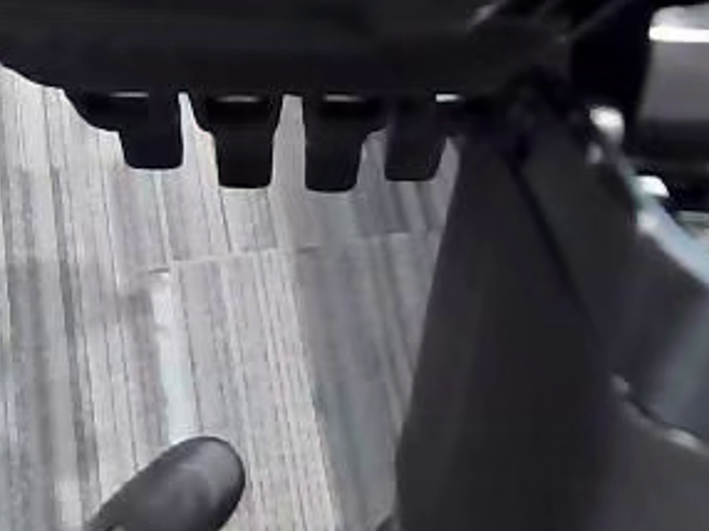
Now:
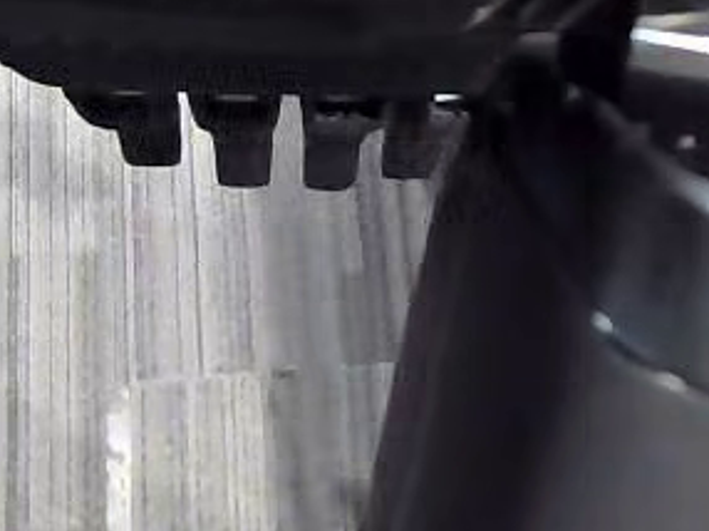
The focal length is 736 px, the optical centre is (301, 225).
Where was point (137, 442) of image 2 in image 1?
[180, 315]
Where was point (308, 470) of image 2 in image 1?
[341, 331]
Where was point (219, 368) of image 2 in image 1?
[246, 247]
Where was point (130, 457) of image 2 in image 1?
[175, 329]
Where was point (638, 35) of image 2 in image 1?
moved
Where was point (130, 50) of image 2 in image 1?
on the gripper
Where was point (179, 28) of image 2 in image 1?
on the gripper
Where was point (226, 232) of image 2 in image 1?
hidden
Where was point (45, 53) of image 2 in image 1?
on the gripper
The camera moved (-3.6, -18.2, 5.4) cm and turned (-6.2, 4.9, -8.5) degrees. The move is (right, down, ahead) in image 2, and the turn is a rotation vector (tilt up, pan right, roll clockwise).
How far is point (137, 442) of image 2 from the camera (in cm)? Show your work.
Same point in image 1: (180, 315)
Lens distortion: small
Corrected for the turn = (180, 315) rotated by (6.2, -4.9, 8.5) degrees = (109, 212)
Disparity in y = 212 − 442 = -230 px
Pixels from centre = 212 − 225 = -13 px
Depth = (focal length × move down − pixels from centre × move ahead) ÷ disparity = (736 × (-18.2) − (-13) × 5.4) ÷ (-230) = (-13395.2 − (-70.2)) ÷ (-230) = -13325 ÷ (-230) = 57.9 cm
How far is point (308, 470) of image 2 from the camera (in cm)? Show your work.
Same point in image 1: (341, 331)
Lens distortion: small
Corrected for the turn = (341, 331) rotated by (6.2, -4.9, 8.5) degrees = (268, 251)
Disparity in y = 251 − 470 = -219 px
Pixels from centre = 251 − 225 = 26 px
Depth = (focal length × move down − pixels from centre × move ahead) ÷ disparity = (736 × (-18.2) − 26 × 5.4) ÷ (-219) = (-13395.2 − 140.4) ÷ (-219) = -13535.6 ÷ (-219) = 61.8 cm
